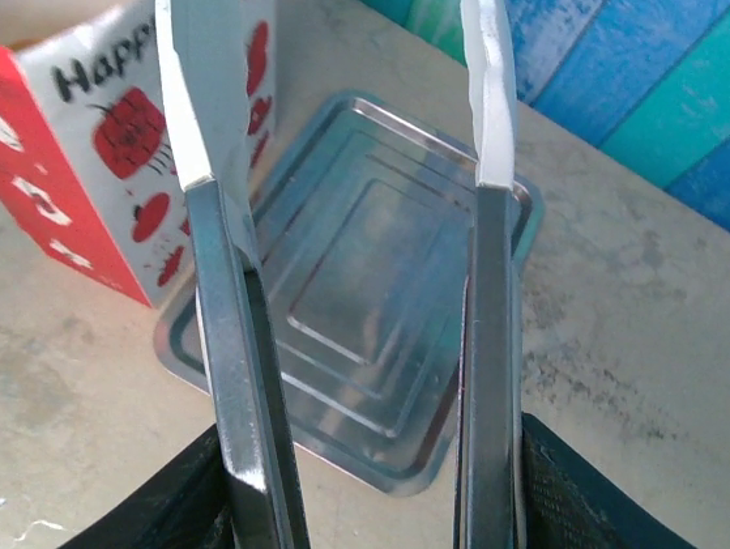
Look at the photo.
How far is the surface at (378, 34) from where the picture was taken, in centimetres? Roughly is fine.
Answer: 61 centimetres
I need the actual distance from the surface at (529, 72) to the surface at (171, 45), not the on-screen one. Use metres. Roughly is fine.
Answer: 0.58 metres
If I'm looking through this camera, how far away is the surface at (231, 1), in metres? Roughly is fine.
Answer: 0.12 metres
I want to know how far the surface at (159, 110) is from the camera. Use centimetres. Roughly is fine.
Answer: 29 centimetres
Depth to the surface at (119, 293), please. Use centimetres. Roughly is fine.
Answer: 43 centimetres
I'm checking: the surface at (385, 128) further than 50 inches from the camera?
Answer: no
